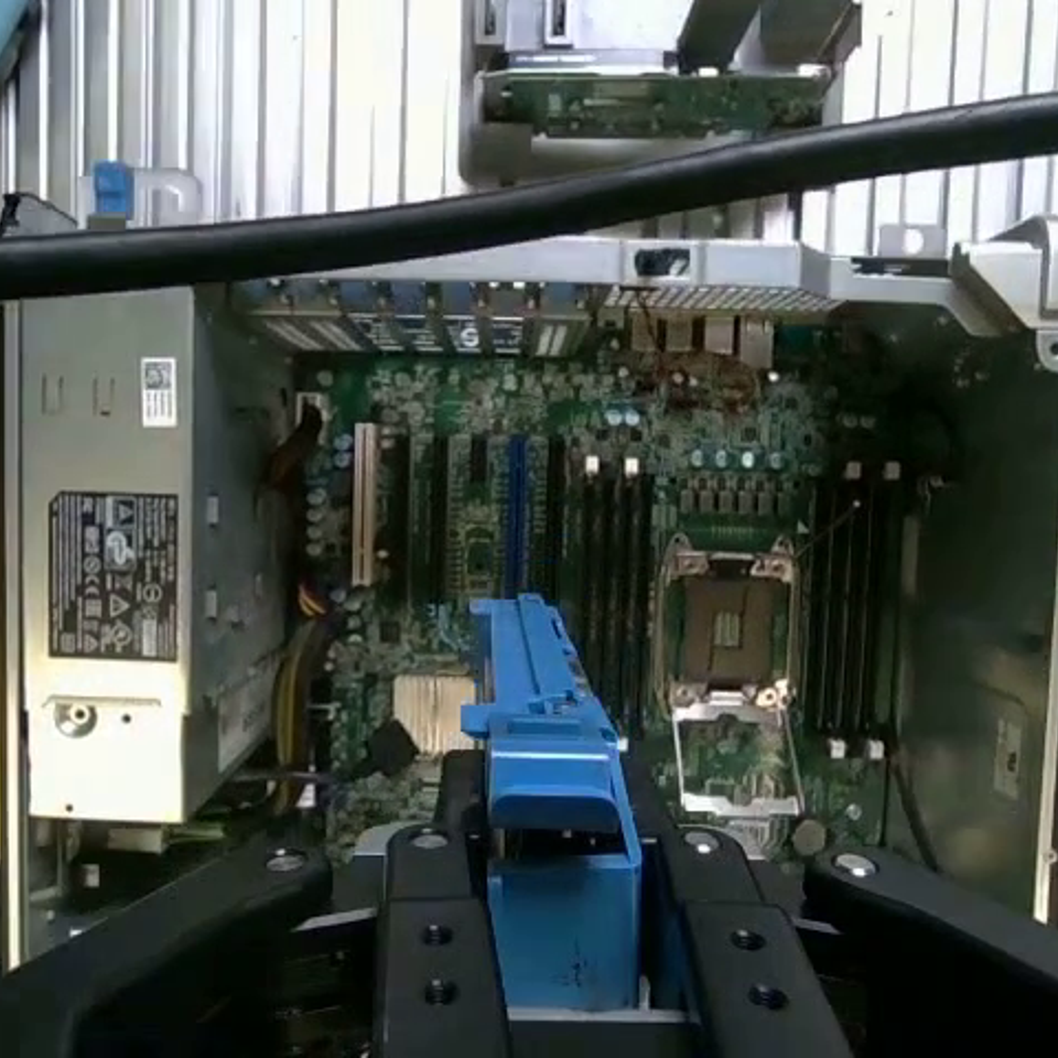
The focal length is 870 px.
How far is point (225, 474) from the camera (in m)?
0.368
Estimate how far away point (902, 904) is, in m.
0.095
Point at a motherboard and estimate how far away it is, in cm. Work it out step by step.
Pixel: (686, 479)
Opposite edges: (305, 572), (889, 587)
Apparent span = √((889 - 305)² + (587 - 572)²) = 584 px
Actual span ≈ 31.5 cm
Depth = focal length × actual span / apparent span = 870 × 31.5 / 584 = 46.9 cm
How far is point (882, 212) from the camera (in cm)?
47.6
